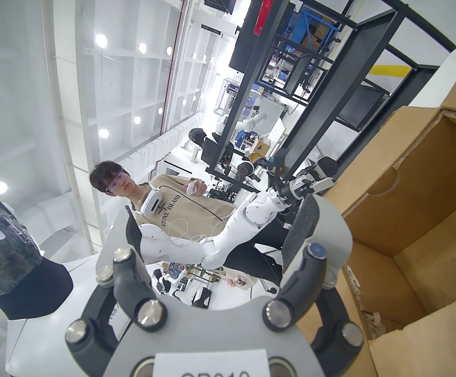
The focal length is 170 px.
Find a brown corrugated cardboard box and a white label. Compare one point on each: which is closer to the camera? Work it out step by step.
Brown corrugated cardboard box: pixel (394, 196), depth ~ 25.9 cm
White label: pixel (238, 363), depth ~ 4.6 cm
Compare the depths: 4.6 < 25.9
Closer: white label
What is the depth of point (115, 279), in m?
0.069
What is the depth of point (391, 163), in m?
0.239
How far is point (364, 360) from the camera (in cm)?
16.1
